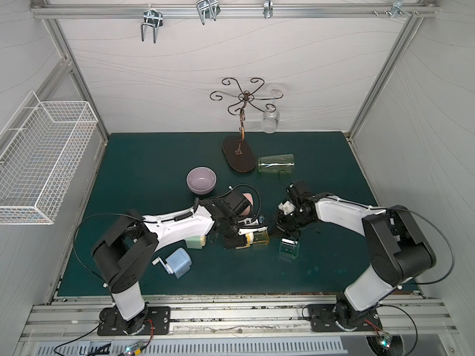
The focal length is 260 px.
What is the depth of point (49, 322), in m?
0.756
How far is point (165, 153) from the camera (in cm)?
118.9
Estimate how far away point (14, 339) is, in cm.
72.0
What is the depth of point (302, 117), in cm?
117.9
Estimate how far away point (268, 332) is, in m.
0.738
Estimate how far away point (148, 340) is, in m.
0.711
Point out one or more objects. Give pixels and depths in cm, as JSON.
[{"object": "green clear tray", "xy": [288, 248], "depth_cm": 89.6}, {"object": "blue pencil sharpener", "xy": [178, 263], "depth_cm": 78.1}, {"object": "clear hanging wine glass", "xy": [271, 119], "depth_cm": 101.3}, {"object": "copper wine glass stand", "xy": [237, 149], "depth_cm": 113.5}, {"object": "white vent grille", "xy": [191, 348], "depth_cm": 71.2}, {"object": "white wire basket", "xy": [26, 175], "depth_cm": 69.7}]
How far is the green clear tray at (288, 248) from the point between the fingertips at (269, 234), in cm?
7.9
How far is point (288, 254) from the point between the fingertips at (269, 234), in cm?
9.0
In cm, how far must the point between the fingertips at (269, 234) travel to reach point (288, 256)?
9.2
